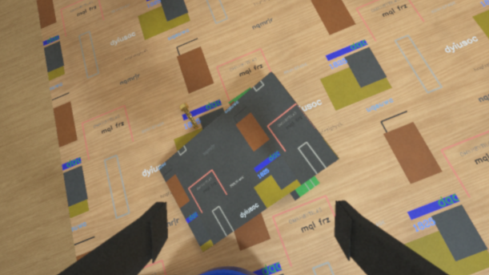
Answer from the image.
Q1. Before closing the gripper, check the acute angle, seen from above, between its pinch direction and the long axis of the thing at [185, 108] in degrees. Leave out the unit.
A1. 57

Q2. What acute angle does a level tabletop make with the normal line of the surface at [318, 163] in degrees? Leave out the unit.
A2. 74

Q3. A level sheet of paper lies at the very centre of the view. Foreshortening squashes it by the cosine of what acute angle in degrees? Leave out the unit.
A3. 13

